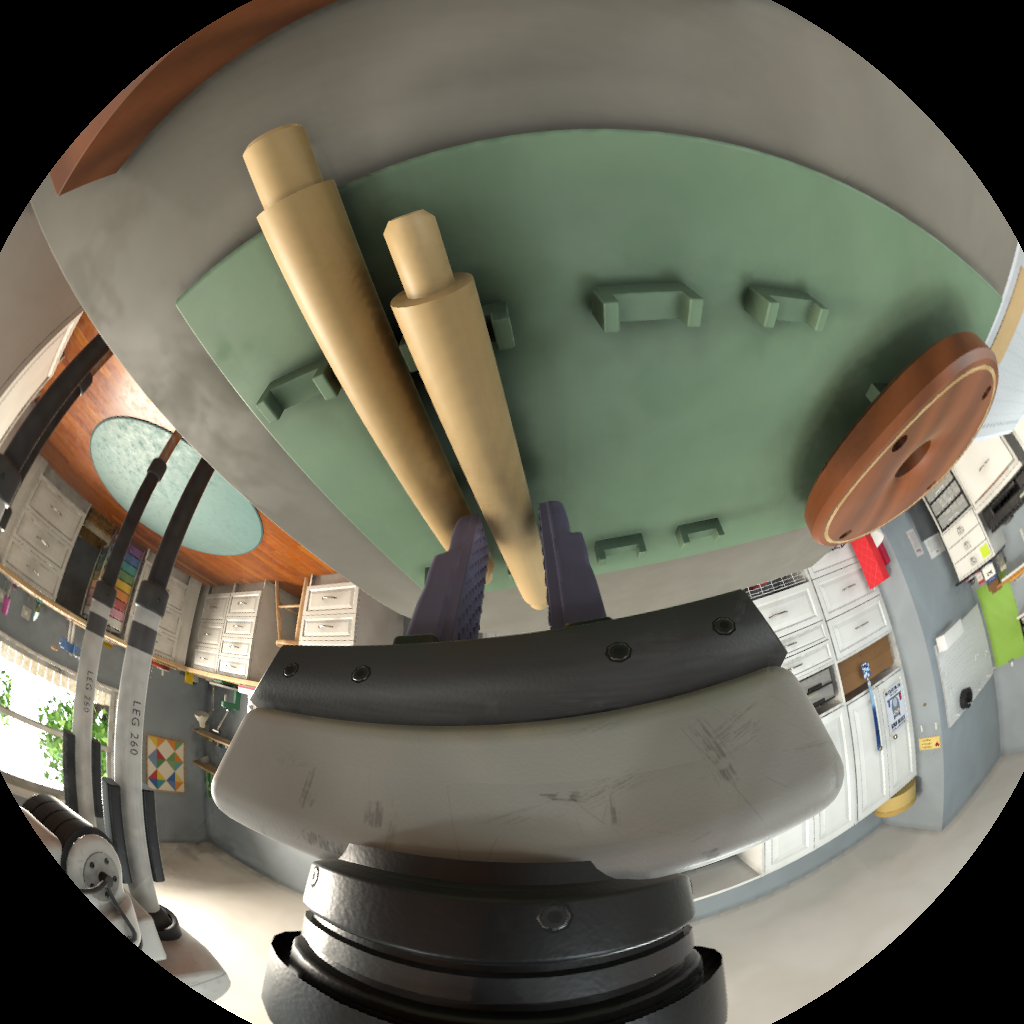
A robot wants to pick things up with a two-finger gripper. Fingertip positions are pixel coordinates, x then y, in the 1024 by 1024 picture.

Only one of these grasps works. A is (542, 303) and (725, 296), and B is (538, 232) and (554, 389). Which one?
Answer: A

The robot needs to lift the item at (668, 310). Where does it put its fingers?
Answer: [[640, 344], [641, 251]]

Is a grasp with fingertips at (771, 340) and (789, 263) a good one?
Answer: Yes

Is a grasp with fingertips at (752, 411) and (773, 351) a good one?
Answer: No

